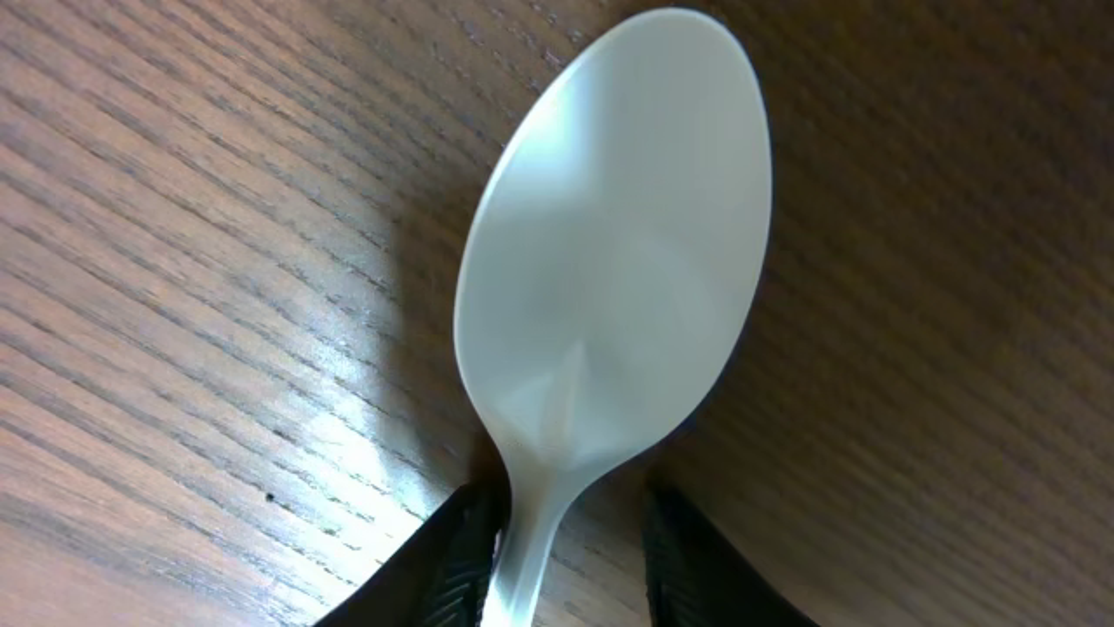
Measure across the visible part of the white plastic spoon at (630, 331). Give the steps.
Actual span ≈ 3.8 cm
Edges: (460, 275), (724, 363)
Span in pixels = √((724 − 460)² + (363 − 275)²) = 278 px
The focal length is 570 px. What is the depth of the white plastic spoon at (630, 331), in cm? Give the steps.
Distance = focal length × actual span / span in pixels = 570 × 3.8 / 278 = 7.8 cm
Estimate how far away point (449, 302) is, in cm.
8.6
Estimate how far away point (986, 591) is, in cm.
10.2
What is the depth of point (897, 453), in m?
0.093
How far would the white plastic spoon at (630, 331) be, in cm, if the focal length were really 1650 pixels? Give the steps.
Distance = focal length × actual span / span in pixels = 1650 × 3.8 / 278 = 22.6 cm
